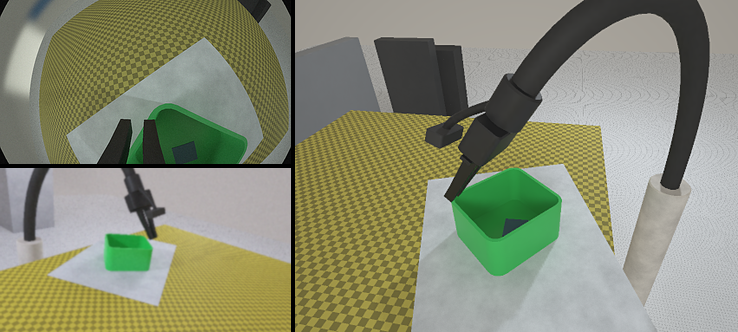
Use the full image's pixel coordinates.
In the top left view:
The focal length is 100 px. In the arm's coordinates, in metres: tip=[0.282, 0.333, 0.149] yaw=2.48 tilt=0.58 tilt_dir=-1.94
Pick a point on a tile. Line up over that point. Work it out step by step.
Tile: at (185, 153)
Going straight down, the gripper lands at: (154, 114)
Offset right in the image ≈ 0.066 m
Offset up in the image ≈ -0.087 m
Image right, in the arm's axes = (cos(yaw), sin(yaw)) = (cos(2.48), sin(2.48)) = (-0.789, 0.614)
Image up, in the arm's axes = (-sin(yaw), cos(yaw)) = (-0.614, -0.789)
Move = offset right · image right + offset up · image up = 0.066 · (-0.789, 0.614) + (-0.087) · (-0.614, -0.789) = (0.001, 0.109) m
New position = tip + move = (0.282, 0.333) + (0.001, 0.109) = (0.283, 0.442) m
Distance to move = √(0.001² + 0.109²) = 0.109 m
Lined up before the move (within 0.02 m)? 0.109 ≥ 0.02, so no
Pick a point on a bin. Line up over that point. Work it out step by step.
Bin: at (189, 131)
Going straight down, the gripper lands at: (154, 114)
Offset right in the image ≈ 0.072 m
Offset up in the image ≈ -0.038 m
Image right, in the arm's axes = (cos(yaw), sin(yaw)) = (cos(2.48), sin(2.48)) = (-0.789, 0.614)
Image up, in the arm's axes = (-sin(yaw), cos(yaw)) = (-0.614, -0.789)
Move = offset right · image right + offset up · image up = 0.072 · (-0.789, 0.614) + (-0.038) · (-0.614, -0.789) = (-0.033, 0.074) m
New position = tip + move = (0.282, 0.333) + (-0.033, 0.074) = (0.249, 0.407) m
Distance to move = √((-0.033)² + 0.074²) = 0.081 m
Lined up before the move (within 0.02 m)? 0.081 ≥ 0.02, so no
